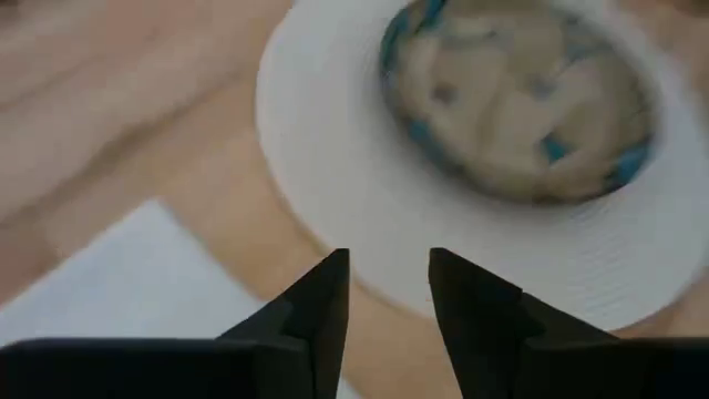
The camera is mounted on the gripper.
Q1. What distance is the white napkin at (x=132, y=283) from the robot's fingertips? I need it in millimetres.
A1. 176 millimetres.

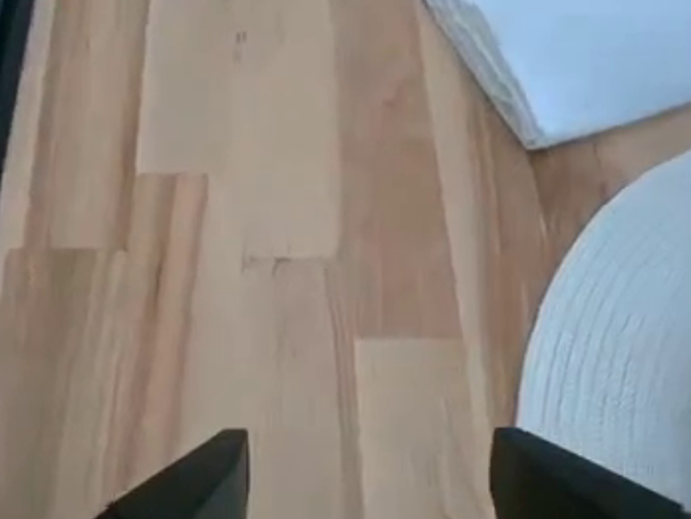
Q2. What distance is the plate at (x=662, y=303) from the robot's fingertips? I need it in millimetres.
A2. 211 millimetres.

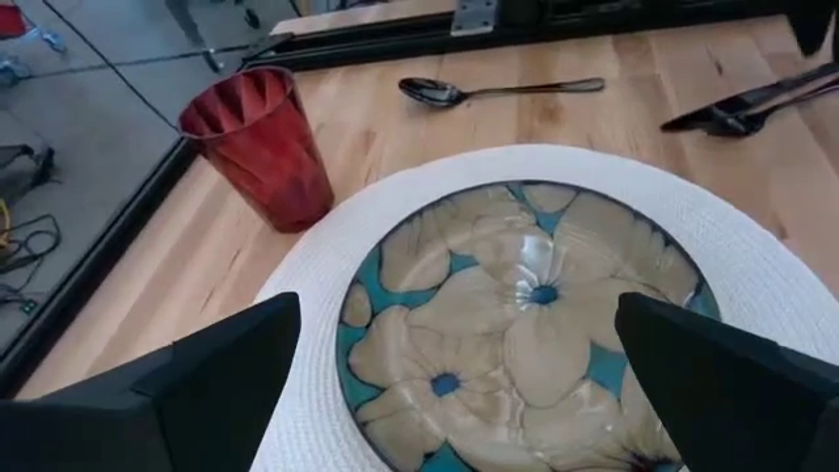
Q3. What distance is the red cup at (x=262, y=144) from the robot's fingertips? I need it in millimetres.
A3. 251 millimetres.

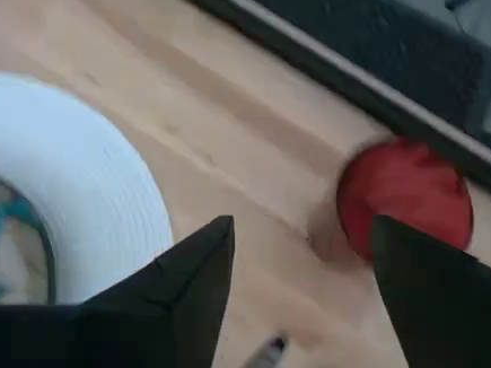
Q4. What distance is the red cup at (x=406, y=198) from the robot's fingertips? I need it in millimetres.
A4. 140 millimetres.

